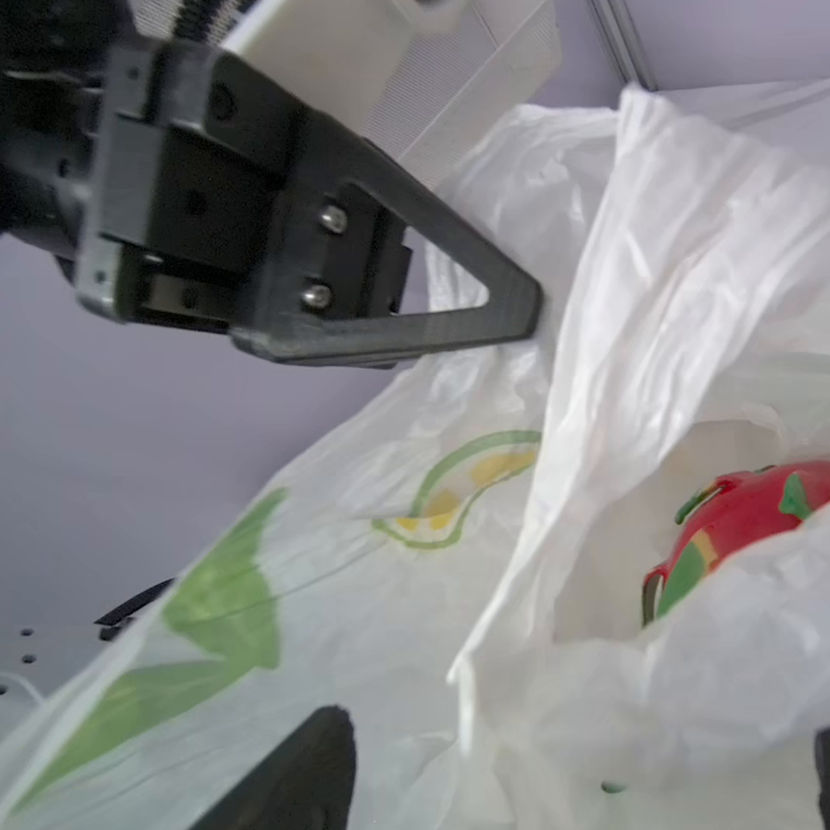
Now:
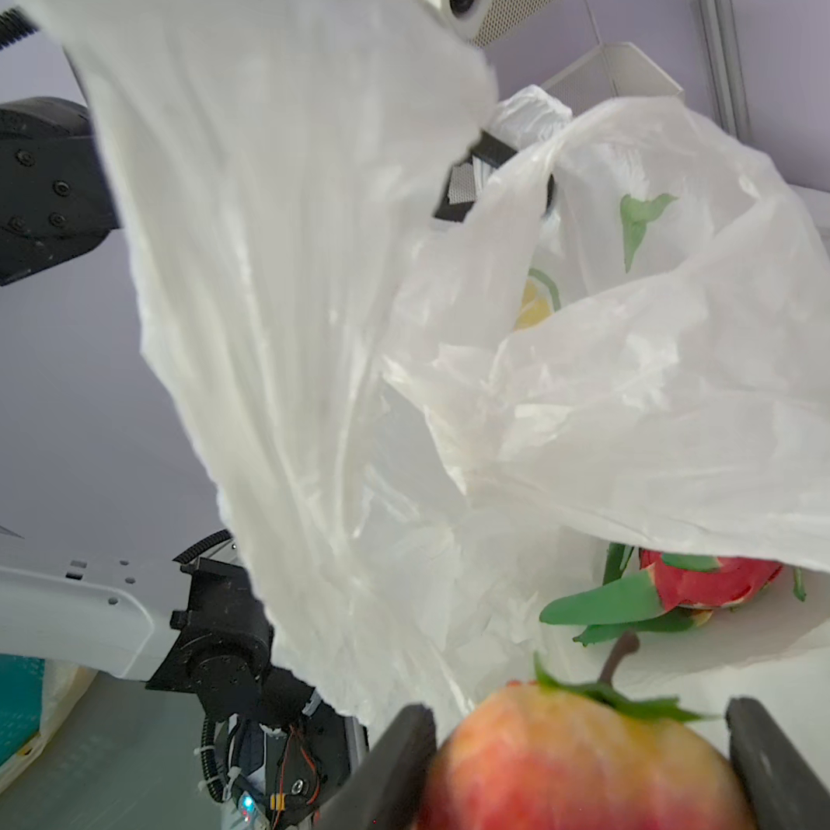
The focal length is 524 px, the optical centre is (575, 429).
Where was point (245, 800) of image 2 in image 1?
out of view
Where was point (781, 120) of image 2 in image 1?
[668, 22]
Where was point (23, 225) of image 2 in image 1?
moved
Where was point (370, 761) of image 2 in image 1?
on the gripper
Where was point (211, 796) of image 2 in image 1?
out of view
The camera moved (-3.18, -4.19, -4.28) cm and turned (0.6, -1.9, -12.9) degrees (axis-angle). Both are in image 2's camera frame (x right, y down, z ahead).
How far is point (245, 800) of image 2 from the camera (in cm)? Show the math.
In image 1: out of view, so can't triangulate
Depth by eye: about 42.4 cm
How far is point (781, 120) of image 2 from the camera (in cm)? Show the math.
In image 1: (668, 22)
Lens distortion: small, but non-square pixels can throw off triangulation
Depth by eye: about 66.6 cm
